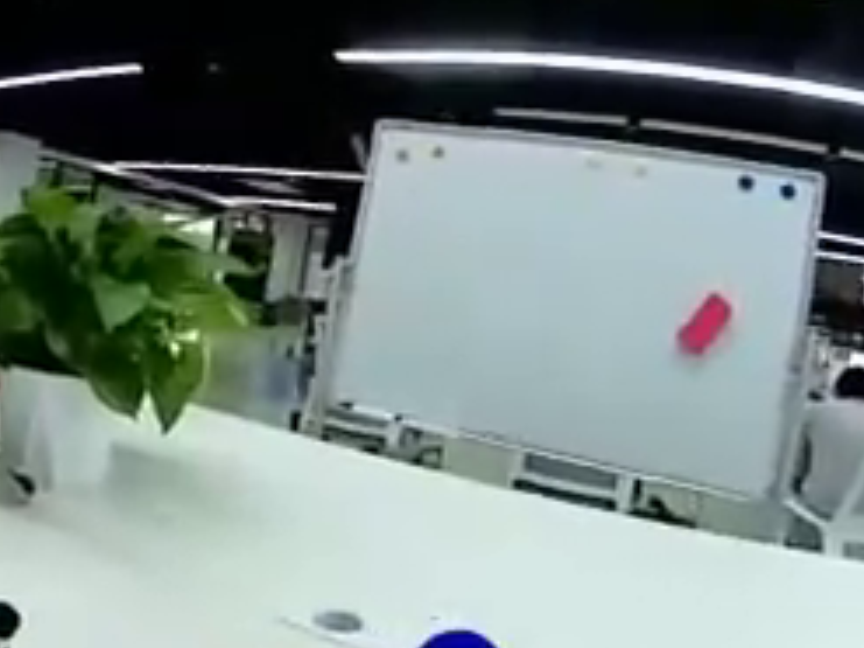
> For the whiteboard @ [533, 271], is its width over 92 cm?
no
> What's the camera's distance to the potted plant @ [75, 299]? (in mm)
694 mm
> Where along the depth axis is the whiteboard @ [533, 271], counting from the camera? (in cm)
143.6 cm
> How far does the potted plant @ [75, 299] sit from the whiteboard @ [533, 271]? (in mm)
938 mm
